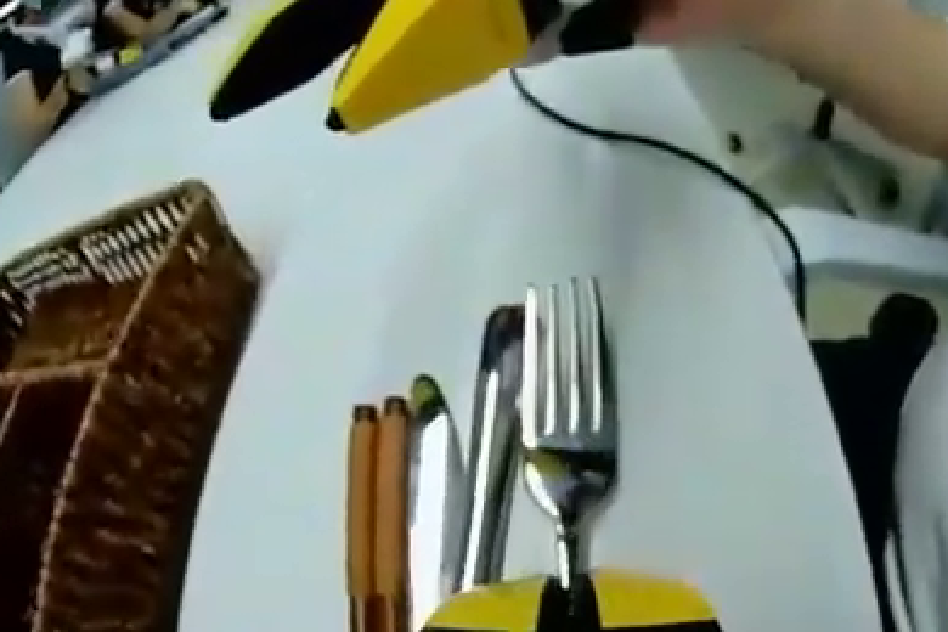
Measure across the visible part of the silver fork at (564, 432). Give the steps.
Physical size ≈ 2.7 cm
Edges: (521, 432), (616, 432)
Apparent size = 616 - 521 = 95 px
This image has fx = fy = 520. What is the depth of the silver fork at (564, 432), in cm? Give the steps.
Depth = focal length × physical size / apparent size = 520 × 2.7 / 95 = 14.8 cm
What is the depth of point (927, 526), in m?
0.181
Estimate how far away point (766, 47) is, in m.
0.189
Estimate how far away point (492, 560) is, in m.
0.129
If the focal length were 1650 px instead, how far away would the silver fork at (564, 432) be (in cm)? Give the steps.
Depth = focal length × physical size / apparent size = 1650 × 2.7 / 95 = 46.9 cm
